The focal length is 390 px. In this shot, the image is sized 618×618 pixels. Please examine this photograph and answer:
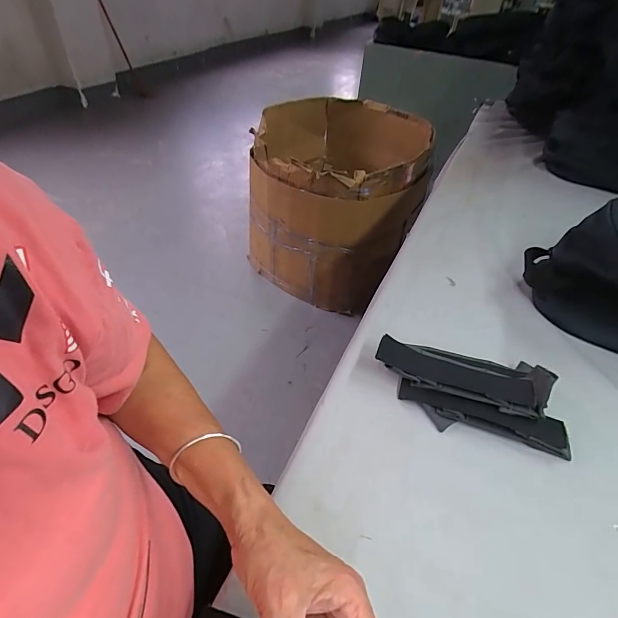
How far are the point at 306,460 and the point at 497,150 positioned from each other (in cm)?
112.3

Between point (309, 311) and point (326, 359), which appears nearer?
point (326, 359)

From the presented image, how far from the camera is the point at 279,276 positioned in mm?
1739

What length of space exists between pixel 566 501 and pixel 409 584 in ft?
0.620

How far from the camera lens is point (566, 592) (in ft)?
1.122

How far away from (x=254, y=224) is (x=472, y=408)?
56.29 inches

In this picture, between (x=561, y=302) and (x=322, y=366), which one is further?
(x=322, y=366)

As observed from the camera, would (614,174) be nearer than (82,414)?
No

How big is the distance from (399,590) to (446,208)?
737 millimetres

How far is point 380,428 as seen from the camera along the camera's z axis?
1.477ft

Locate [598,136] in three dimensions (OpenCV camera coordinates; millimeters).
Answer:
(676, -403, 905)

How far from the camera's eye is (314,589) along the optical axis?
0.227m

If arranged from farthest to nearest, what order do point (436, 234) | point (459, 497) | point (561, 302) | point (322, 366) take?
point (322, 366) → point (436, 234) → point (561, 302) → point (459, 497)

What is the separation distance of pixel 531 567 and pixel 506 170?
99.2cm

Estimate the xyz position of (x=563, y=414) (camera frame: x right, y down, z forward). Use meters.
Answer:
(0.307, 0.127, 0.469)

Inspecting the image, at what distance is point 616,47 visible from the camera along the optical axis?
76.9cm

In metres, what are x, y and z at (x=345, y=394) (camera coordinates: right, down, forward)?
(0.046, 0.107, 0.482)

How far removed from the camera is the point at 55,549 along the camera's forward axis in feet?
0.614

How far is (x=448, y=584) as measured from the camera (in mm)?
340

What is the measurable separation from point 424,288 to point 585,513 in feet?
1.198

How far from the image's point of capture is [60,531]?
0.189 metres

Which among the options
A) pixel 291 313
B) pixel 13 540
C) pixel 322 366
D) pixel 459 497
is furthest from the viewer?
pixel 291 313

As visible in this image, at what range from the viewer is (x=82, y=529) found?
198 millimetres
